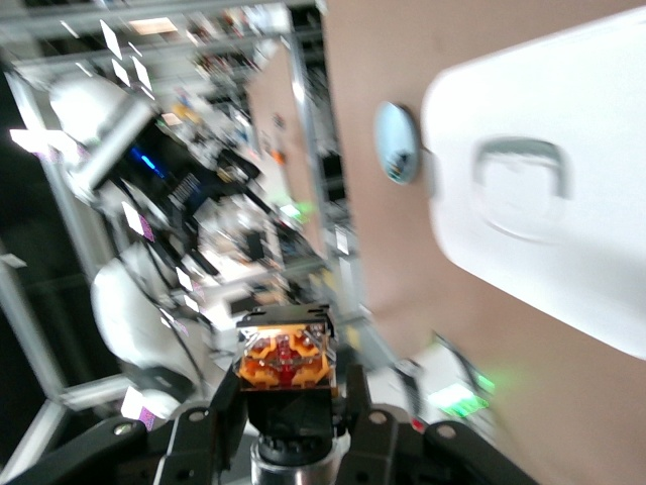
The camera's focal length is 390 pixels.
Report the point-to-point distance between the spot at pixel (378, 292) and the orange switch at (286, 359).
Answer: 128.8 cm.
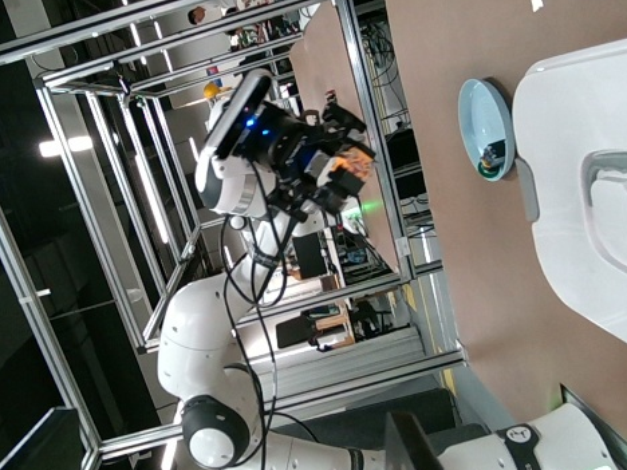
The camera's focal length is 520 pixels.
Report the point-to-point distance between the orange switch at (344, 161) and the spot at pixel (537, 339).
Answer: 65.3 cm.
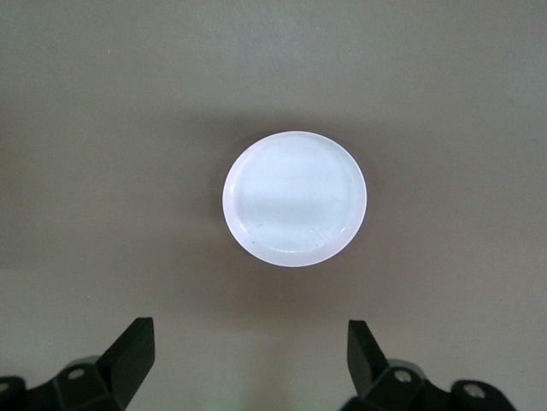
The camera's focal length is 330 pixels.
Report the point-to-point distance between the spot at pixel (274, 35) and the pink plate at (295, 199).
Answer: 19.6 cm.
